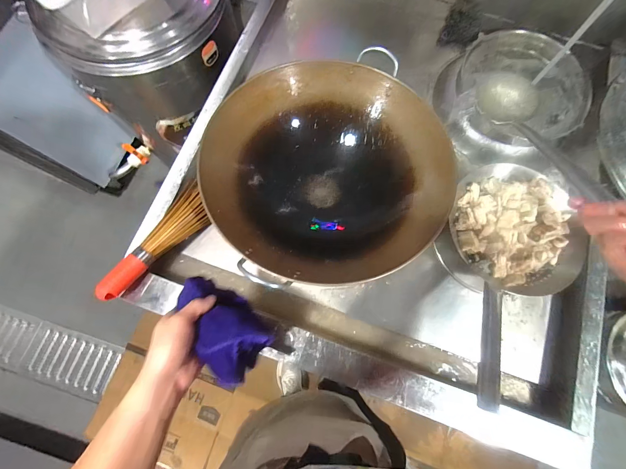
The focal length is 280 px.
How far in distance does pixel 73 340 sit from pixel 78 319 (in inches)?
4.48

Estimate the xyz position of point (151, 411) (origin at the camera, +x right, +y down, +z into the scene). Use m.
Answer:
(-0.178, 0.196, 0.306)

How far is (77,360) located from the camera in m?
1.271

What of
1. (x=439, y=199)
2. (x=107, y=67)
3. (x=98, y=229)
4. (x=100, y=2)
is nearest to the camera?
(x=439, y=199)

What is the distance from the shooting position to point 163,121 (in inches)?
36.20

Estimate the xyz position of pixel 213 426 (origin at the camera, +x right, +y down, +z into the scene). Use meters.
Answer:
(-0.441, 0.849, 1.223)

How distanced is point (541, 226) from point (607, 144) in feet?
0.914

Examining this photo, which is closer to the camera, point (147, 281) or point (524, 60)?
point (147, 281)

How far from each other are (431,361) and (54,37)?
123.1 centimetres

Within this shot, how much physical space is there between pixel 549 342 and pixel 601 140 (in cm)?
49.2

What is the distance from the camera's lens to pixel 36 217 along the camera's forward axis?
4.643 ft

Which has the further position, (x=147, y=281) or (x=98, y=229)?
(x=98, y=229)

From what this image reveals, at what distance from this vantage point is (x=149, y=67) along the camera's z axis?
824 millimetres

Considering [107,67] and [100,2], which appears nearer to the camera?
[100,2]

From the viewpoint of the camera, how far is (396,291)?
2.153 feet

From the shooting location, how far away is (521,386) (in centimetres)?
61.2

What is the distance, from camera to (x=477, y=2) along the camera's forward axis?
0.774 metres

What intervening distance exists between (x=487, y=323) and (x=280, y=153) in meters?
0.564

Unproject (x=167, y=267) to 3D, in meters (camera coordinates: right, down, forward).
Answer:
(-0.338, 0.078, 0.642)

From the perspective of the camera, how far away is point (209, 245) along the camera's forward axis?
0.652m

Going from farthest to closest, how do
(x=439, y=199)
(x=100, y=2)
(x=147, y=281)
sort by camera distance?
1. (x=100, y=2)
2. (x=147, y=281)
3. (x=439, y=199)

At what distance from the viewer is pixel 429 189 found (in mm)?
580

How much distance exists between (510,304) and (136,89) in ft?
4.166
